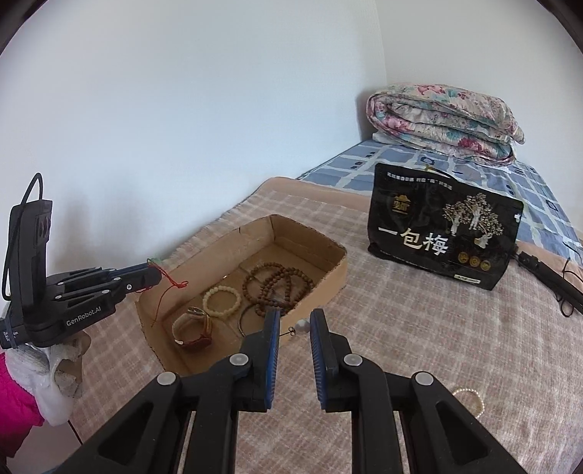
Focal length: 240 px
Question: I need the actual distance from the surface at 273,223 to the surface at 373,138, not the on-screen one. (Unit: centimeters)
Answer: 88.0 cm

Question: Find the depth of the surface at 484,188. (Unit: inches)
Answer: 23.2 in

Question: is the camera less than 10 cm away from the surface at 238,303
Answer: no

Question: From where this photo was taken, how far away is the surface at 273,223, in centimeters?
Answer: 40.4 cm

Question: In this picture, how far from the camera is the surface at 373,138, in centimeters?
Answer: 102.5 cm

